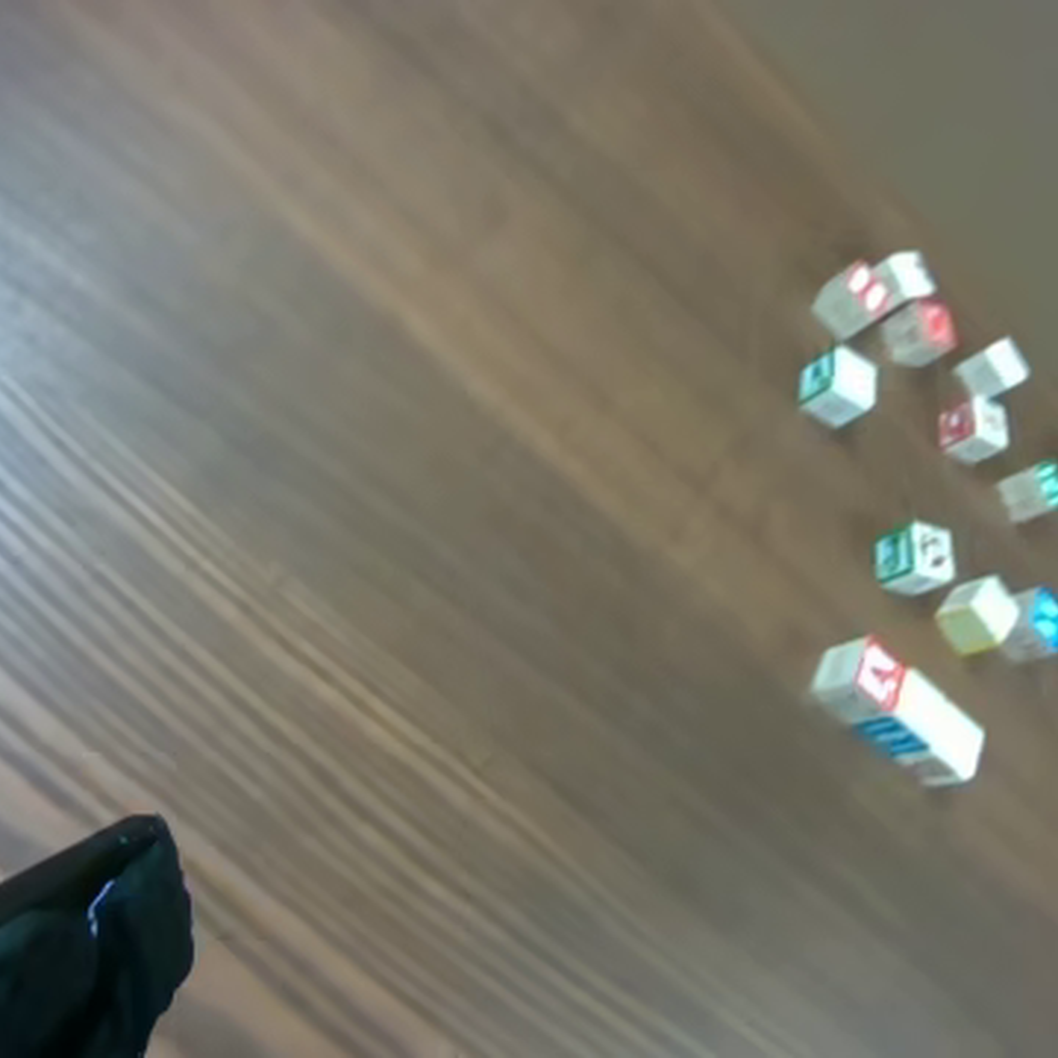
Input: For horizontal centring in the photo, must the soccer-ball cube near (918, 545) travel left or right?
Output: Left.
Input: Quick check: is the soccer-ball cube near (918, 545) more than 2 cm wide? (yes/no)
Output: Yes.
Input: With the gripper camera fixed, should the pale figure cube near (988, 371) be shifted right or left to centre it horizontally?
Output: Left.
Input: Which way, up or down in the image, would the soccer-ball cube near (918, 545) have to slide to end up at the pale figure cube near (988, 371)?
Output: Up.
